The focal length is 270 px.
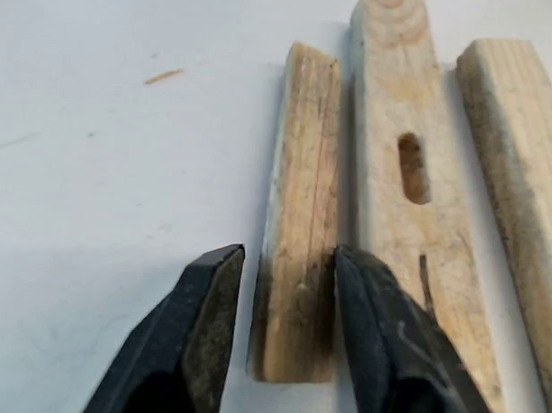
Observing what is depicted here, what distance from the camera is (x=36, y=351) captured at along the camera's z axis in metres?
0.083

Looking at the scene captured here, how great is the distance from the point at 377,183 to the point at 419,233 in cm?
2.4

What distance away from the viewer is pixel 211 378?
6.3 cm

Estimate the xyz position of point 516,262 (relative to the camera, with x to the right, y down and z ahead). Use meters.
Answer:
(0.096, 0.022, 0.106)

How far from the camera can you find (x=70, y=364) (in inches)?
3.26

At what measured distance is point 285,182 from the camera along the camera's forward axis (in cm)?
10.1

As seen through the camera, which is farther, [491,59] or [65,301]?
[491,59]

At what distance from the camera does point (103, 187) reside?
110mm

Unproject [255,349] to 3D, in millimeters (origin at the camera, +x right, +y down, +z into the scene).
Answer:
(-6, 45, 83)

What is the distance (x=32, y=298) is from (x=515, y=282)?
0.178m

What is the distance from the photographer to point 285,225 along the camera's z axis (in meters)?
0.094

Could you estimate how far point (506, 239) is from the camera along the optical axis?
11.2cm

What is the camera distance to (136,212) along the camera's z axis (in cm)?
10.7

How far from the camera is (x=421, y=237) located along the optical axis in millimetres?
96

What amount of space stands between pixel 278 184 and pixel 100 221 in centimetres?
6.8

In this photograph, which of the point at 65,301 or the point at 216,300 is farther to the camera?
the point at 65,301

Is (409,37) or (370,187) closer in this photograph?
(370,187)

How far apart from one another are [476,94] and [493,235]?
0.073m

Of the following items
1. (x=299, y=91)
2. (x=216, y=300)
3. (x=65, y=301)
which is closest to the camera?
(x=216, y=300)

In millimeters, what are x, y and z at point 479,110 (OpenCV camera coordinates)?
(100, -47, 136)

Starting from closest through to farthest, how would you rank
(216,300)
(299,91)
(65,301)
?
(216,300)
(65,301)
(299,91)

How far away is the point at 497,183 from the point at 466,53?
0.078 metres

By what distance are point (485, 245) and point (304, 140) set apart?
0.291 ft
